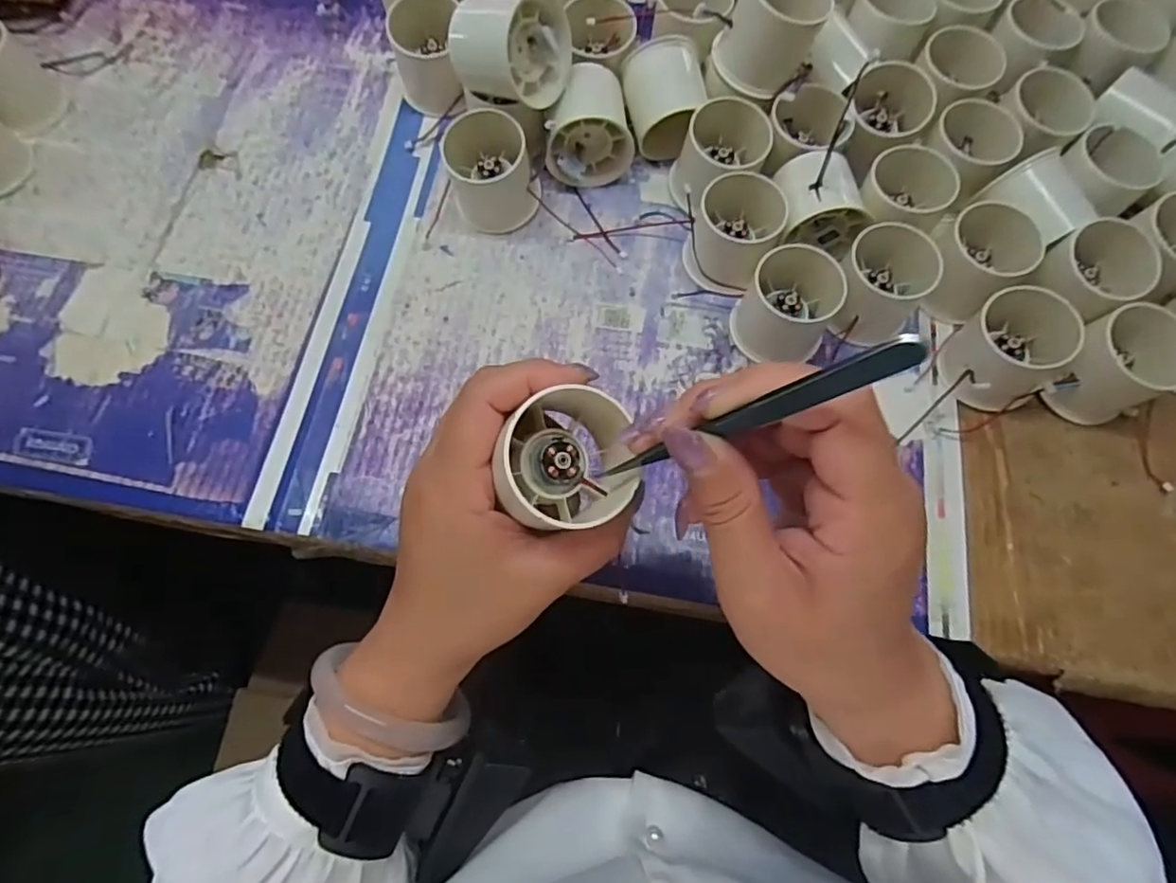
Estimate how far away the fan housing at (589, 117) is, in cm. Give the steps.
Endpoints: (589, 62), (589, 187)
True size ≈ 8.2 cm
Apparent size = 187 - 62 = 125 px
Focal length ≈ 620 px
Depth = focal length · true size / apparent size = 620 · 8.2 / 125 = 40.7 cm
